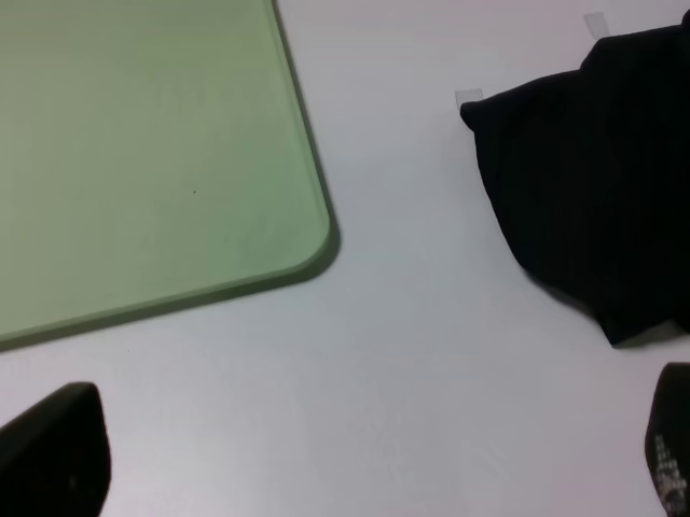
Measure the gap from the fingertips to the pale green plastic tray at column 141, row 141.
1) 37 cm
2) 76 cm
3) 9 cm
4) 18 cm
1) 37 cm
